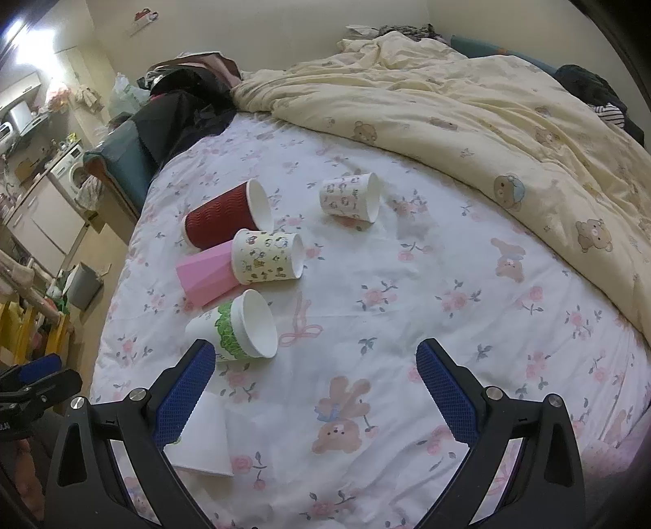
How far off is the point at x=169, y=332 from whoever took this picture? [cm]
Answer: 29.2 centimeters
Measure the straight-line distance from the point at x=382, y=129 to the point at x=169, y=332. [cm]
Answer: 47.6 centimeters
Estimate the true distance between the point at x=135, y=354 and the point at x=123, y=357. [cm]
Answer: 2.8 centimeters
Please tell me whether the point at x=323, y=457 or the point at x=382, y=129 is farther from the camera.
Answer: The point at x=382, y=129
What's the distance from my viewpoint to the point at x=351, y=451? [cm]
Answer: 17.8 centimeters
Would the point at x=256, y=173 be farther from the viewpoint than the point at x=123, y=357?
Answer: Yes
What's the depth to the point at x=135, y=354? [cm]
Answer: 27.8 centimeters
